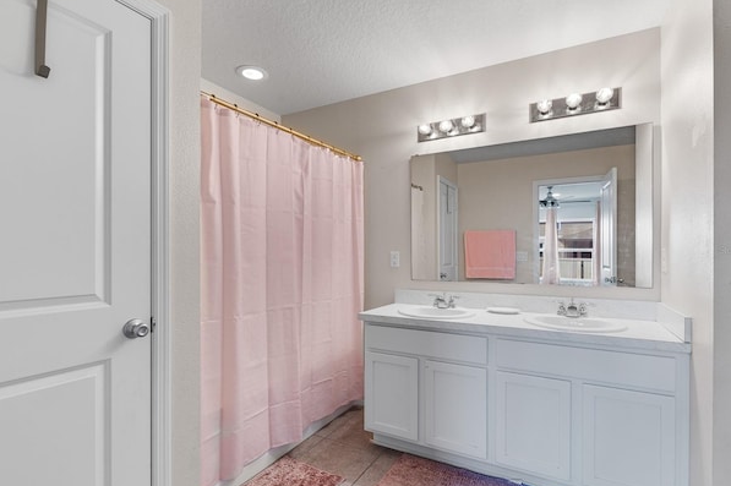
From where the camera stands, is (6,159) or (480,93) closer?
(6,159)

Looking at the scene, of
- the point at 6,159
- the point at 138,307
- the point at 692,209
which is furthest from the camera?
the point at 692,209

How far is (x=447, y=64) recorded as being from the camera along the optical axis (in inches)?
91.9

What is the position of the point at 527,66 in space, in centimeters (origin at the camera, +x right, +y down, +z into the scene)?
(105, -114, 225)

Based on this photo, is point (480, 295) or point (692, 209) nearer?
point (692, 209)

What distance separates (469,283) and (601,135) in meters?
1.20

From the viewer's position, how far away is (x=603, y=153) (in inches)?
80.5

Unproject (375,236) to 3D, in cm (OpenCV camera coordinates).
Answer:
(8, -5, 278)

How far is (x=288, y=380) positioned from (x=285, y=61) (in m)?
2.03

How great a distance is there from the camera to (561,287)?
2.14m

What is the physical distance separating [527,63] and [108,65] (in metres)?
2.26

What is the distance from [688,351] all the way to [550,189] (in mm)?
1124

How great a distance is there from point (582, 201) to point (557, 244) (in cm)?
29

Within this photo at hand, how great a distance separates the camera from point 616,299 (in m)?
1.97

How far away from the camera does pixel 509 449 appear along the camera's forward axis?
1707mm

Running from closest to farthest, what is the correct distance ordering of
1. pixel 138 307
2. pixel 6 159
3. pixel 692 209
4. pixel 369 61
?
pixel 6 159 < pixel 138 307 < pixel 692 209 < pixel 369 61

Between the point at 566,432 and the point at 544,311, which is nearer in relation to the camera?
the point at 566,432

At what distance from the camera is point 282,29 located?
6.56 feet

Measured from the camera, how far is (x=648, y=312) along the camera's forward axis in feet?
6.14

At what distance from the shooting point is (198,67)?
4.34ft

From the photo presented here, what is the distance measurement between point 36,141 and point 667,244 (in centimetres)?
256

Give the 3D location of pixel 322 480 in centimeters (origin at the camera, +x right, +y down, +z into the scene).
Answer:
(-23, 126, 182)

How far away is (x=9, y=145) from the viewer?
869 mm
